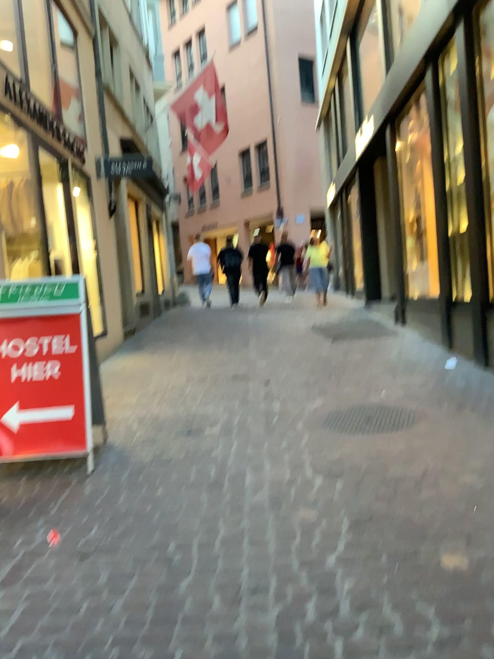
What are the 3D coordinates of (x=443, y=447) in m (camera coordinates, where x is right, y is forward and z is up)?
(1.20, 3.60, -0.72)

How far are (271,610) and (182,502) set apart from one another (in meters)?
1.12

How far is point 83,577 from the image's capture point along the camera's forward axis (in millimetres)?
2401

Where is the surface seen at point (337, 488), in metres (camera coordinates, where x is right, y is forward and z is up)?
(0.49, 3.16, -0.86)

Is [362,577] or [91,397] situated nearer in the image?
[362,577]

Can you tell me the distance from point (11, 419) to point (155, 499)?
105 centimetres

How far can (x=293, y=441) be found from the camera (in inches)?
160

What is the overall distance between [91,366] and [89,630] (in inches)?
83.6

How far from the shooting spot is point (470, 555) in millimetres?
2315

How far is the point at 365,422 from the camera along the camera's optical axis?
432 cm

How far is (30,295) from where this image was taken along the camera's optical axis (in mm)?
3722

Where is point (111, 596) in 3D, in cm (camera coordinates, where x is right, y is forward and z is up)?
(-52, 225, -102)

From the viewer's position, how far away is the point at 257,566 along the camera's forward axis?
243cm

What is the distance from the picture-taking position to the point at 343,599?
2117 millimetres

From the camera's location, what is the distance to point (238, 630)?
201 cm

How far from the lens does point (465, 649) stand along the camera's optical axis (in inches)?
70.9

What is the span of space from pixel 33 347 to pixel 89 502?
3.33 feet

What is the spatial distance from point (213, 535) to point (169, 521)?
285 mm

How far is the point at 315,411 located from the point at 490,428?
4.52 feet
